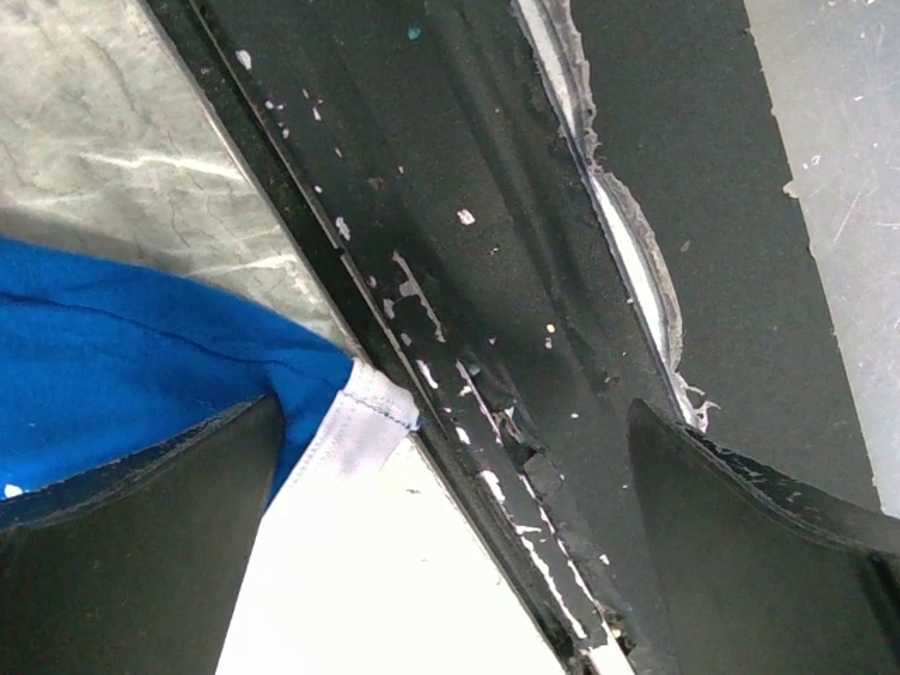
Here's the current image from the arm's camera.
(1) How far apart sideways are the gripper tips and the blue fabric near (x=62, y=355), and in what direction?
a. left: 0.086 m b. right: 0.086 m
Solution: a
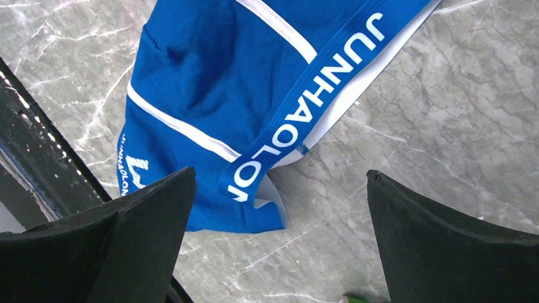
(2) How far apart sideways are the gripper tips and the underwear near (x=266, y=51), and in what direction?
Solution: left: 0.011 m
